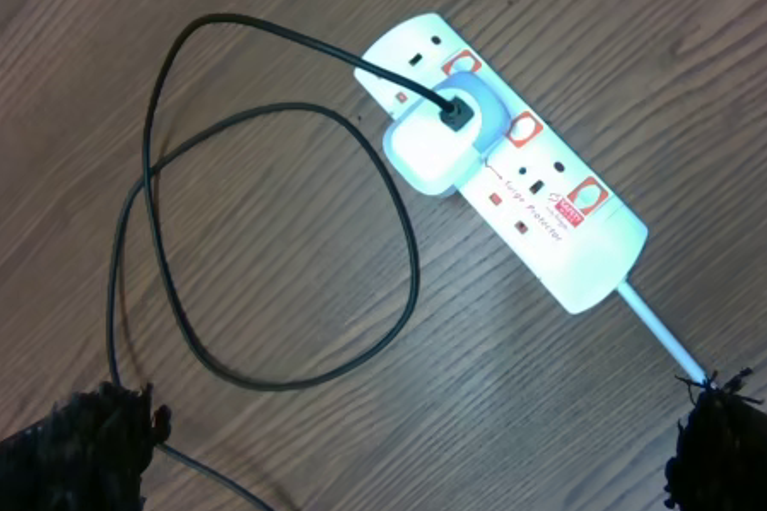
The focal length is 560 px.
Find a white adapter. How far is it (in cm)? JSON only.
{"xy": [489, 152], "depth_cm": 31.4}
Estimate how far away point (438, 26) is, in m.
0.35
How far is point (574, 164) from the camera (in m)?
0.32
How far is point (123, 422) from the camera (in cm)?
8.6
